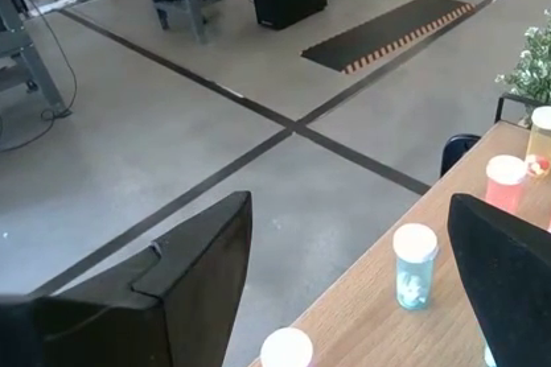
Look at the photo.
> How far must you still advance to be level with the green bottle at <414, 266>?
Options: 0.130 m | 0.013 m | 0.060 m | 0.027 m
0.130 m
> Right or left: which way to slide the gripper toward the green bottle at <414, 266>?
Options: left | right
right
